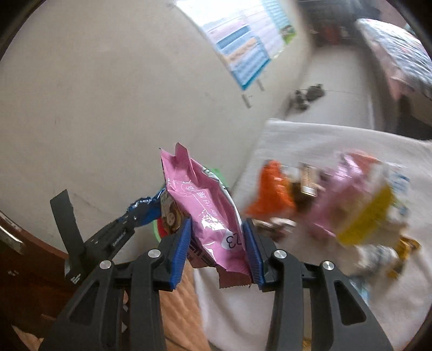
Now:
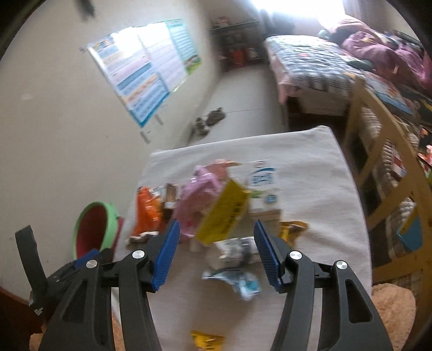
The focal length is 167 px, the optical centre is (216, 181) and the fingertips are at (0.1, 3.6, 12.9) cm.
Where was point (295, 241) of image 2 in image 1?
[405, 259]
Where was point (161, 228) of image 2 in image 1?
[296, 217]
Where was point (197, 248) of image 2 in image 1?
[332, 248]
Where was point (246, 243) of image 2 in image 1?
[379, 252]
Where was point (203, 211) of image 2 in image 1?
[345, 207]
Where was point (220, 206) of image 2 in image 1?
[369, 208]
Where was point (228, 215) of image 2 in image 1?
[370, 219]
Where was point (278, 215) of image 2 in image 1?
[401, 228]
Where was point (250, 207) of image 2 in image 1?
[388, 214]
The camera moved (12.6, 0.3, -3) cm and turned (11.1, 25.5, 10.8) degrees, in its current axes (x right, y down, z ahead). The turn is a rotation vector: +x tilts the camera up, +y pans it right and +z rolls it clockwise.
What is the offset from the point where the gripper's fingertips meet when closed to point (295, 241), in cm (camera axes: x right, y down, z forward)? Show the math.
Match in image 1: (405, 259)
Lens distortion: too large to triangulate
Depth by eye ≈ 23.3 cm
Right of the camera ≈ 12.7 cm
Down from the camera ≈ 9.6 cm
Offset = (right, down, depth) - fingertips = (12.7, 9.6, 23.3) - (0.1, 3.6, 12.9) = (12.6, 6.0, 10.4) cm
Would closing now pinch that exact spot? no
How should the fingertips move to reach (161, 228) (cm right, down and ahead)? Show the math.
Match in image 1: (296, 217)
Lens distortion: too large to triangulate
Depth by eye ≈ 30.0 cm
Right of the camera ≈ -10.6 cm
Down from the camera ≈ 9.1 cm
Offset = (right, down, depth) - fingertips = (-10.6, 9.1, 30.0) - (0.1, 3.6, 12.9) = (-10.7, 5.5, 17.1) cm
Would closing now pinch that exact spot? no
